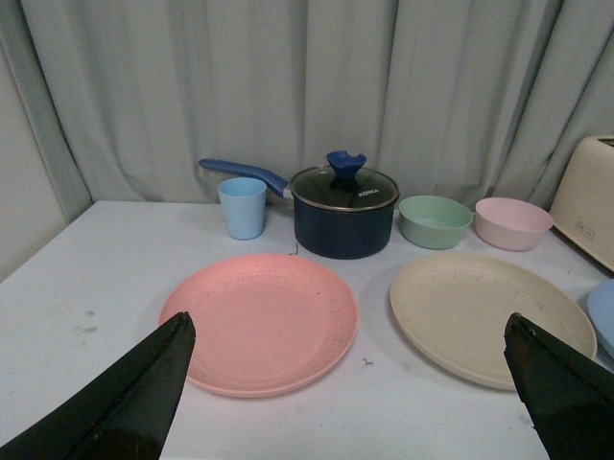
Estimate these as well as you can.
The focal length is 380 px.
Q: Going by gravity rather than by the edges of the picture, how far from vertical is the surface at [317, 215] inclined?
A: 8°.
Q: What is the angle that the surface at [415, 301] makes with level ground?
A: 18°.
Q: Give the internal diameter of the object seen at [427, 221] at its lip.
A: 11 cm.
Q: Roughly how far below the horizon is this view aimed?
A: 30°.
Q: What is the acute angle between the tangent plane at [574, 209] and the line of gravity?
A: 2°.
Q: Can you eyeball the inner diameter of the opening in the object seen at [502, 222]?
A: 11 cm.
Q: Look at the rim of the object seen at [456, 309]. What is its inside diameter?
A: 22 cm.
